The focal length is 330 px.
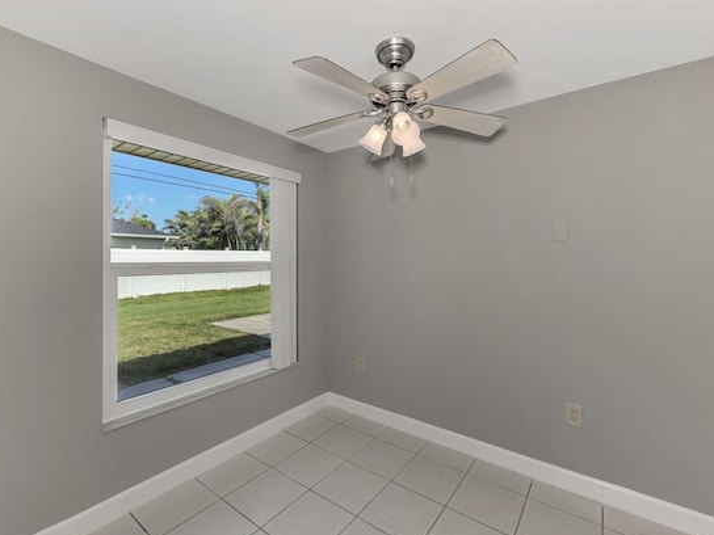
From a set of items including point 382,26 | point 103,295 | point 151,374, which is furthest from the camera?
point 151,374

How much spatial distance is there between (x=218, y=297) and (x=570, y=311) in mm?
2310

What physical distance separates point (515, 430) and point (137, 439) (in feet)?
7.40

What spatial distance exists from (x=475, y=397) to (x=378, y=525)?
39.5 inches

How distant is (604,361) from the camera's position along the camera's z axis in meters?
1.85

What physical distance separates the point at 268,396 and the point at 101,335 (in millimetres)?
1238

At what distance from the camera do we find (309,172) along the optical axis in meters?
2.90

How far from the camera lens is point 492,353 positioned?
7.25 ft

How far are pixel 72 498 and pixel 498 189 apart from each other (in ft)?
9.42

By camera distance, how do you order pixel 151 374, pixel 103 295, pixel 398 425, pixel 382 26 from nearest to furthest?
1. pixel 382 26
2. pixel 103 295
3. pixel 151 374
4. pixel 398 425

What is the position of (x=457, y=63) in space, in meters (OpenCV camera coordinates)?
(0.36, -0.72, 1.16)

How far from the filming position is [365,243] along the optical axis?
2.82 m

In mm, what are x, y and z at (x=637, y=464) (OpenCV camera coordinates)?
(1512, 1064, 1772)

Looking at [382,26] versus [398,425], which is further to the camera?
[398,425]

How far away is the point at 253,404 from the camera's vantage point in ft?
8.12

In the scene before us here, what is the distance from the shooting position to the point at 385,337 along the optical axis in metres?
2.72

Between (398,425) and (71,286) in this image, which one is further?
(398,425)

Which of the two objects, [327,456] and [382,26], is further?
[327,456]

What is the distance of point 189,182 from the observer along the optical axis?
7.31ft

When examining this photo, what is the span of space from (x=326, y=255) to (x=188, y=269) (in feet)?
3.98

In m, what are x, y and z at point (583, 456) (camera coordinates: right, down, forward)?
(1.32, 1.10, 1.92)

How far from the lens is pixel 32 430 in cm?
153

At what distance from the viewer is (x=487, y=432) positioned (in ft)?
7.34
